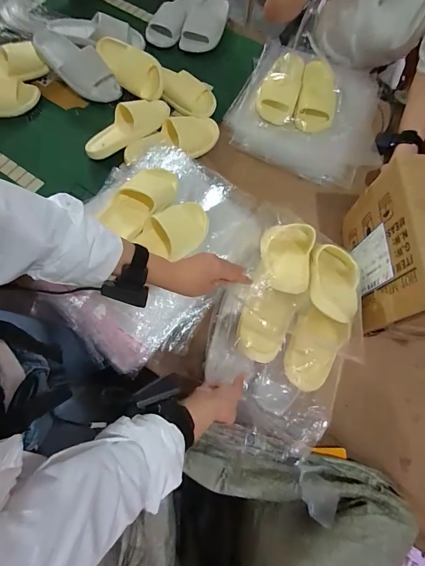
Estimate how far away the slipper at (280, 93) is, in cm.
88.2
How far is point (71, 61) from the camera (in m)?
0.839
